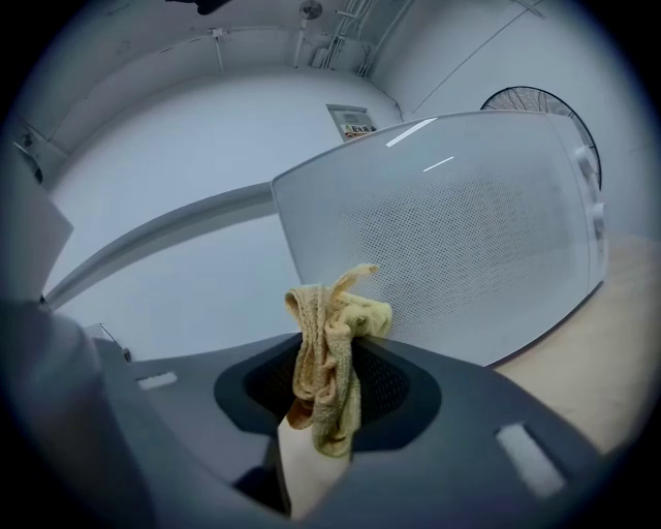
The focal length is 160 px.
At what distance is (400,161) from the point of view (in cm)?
10.3

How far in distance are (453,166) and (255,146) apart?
1201 millimetres

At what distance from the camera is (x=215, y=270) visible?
88.1cm

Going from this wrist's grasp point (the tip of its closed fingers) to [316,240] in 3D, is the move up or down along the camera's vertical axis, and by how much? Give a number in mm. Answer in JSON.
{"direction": "up", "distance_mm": 68}

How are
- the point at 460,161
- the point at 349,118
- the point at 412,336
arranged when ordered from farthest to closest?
the point at 349,118
the point at 412,336
the point at 460,161

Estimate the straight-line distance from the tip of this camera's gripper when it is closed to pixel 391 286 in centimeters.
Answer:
6.5

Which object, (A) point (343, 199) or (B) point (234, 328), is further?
(B) point (234, 328)

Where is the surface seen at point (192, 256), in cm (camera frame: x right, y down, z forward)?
(-92.0, -1.1, 83.8)

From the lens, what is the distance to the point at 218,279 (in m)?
0.883

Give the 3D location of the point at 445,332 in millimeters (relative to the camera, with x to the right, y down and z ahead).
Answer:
(99, 64, 110)

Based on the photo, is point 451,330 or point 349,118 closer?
point 451,330

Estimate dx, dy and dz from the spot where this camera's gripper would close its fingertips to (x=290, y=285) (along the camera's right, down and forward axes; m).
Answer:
(-0.263, 0.129, 0.910)

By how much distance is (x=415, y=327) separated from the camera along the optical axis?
118mm

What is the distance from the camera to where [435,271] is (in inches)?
4.21

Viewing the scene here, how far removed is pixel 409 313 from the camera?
116 mm

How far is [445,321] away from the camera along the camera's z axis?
0.109 metres

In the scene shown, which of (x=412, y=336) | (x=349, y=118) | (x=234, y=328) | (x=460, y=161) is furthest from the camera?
(x=349, y=118)

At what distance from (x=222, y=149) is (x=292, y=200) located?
1.181 meters

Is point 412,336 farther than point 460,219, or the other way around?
point 412,336

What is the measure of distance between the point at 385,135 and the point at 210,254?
3.755 ft

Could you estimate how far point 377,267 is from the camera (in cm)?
12.0

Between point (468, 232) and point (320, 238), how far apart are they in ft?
0.386

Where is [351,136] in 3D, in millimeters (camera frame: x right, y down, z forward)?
(176, -1043, 1136)

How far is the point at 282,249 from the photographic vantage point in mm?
1020

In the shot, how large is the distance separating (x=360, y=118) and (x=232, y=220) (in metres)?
1.482

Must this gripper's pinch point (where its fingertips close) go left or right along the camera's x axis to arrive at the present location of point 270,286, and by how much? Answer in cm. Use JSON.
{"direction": "left", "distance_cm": 39.4}

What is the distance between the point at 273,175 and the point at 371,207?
3.271 ft
